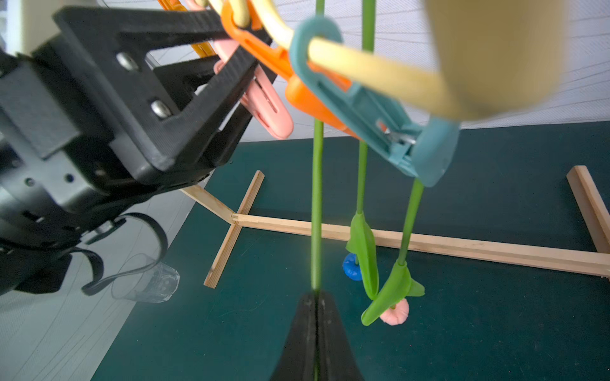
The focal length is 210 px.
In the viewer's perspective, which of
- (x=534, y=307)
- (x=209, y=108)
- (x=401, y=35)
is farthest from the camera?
(x=401, y=35)

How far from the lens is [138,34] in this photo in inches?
3.61

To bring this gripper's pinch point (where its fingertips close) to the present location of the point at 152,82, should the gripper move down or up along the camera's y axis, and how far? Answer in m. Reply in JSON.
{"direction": "up", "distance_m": 0.093}

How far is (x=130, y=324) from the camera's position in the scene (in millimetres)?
479

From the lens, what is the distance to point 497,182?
36.1 centimetres

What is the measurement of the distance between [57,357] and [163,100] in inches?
26.55

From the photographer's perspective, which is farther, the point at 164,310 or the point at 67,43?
the point at 164,310

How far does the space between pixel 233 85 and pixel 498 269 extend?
388mm

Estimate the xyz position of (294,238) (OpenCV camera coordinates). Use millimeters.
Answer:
(-32, 102, 447)

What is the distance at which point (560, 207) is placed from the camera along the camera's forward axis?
31.0 centimetres

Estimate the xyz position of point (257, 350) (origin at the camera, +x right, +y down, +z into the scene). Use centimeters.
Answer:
(-8.7, 25.4, 35.3)

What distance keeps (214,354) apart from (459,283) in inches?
16.26

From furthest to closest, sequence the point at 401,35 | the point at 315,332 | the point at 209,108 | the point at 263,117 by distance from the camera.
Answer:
the point at 401,35, the point at 263,117, the point at 209,108, the point at 315,332

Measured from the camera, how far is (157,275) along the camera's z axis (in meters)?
0.447

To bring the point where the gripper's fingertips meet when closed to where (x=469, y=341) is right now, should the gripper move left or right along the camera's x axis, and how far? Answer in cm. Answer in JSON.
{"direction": "right", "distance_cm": 20.0}

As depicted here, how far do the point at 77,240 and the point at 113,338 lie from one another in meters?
0.602

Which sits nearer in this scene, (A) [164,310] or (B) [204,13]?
(B) [204,13]

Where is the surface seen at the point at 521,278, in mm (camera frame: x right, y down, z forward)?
(281, 115, 283)

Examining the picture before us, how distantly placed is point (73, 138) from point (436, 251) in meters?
0.389

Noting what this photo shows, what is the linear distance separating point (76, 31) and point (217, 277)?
45.5 cm

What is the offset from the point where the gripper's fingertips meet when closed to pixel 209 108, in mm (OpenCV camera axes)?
(-48, -84, 5)

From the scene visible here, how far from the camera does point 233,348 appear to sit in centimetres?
36.9

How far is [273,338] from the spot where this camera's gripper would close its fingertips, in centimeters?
32.3

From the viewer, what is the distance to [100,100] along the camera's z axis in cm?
8.6

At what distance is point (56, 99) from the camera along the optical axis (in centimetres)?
7.8

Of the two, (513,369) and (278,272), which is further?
(278,272)

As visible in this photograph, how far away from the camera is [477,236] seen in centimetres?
32.8
